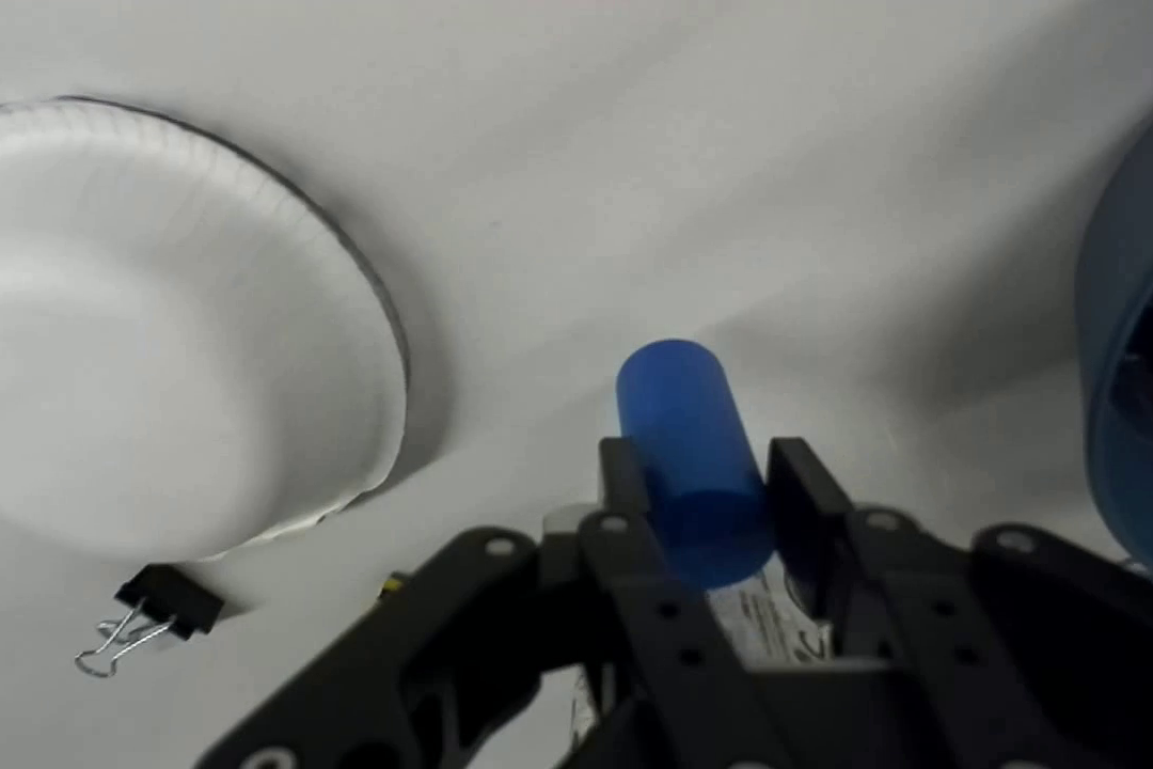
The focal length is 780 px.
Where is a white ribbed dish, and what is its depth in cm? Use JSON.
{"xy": [125, 331], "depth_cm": 18.8}
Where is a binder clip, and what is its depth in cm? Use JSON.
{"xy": [172, 601], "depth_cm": 29.5}
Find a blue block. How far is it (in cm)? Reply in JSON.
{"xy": [690, 449], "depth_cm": 16.7}
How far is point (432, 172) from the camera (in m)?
0.21
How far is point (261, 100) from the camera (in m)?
0.20
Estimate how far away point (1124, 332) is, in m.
0.16
